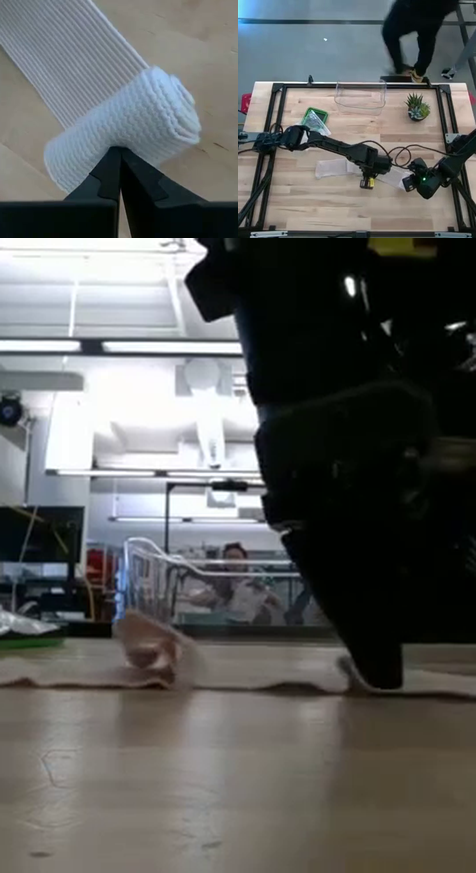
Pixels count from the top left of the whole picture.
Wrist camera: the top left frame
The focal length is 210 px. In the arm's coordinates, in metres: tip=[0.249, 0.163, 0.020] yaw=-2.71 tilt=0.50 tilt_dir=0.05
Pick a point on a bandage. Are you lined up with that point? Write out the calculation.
Bandage: at (139, 122)
Spot straight below the gripper: (138, 141)
Offset right in the image ~ 0.009 m
Offset up in the image ~ 0.018 m
Image right, in the arm's axes = (cos(yaw), sin(yaw)) = (cos(-2.71), sin(-2.71)) = (-0.908, -0.418)
Image up, in the arm's axes = (-sin(yaw), cos(yaw)) = (0.418, -0.908)
Move = offset right * image right + offset up * image up = 0.009 * (-0.908, -0.418) + 0.018 * (0.418, -0.908) = (-0.001, -0.020) m
Target = tip + move = (0.249, 0.163) + (-0.001, -0.020) = (0.248, 0.143) m
Distance to move = sqrt((-0.001)**2 + (-0.020)**2) = 0.02002 m
Lined up (within 0.02 m)? 0.02002 >= 0.02, so no
